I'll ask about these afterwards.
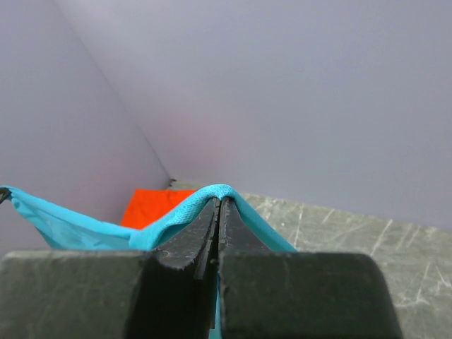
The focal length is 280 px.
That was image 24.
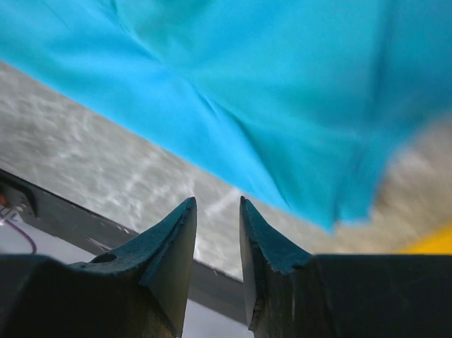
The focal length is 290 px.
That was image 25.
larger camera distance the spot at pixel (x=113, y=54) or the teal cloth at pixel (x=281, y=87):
the spot at pixel (x=113, y=54)
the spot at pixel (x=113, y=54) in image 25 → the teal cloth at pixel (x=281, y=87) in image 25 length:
122 mm
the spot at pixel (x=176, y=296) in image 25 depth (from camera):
94 mm
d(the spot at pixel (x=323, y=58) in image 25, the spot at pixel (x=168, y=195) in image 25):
206 mm
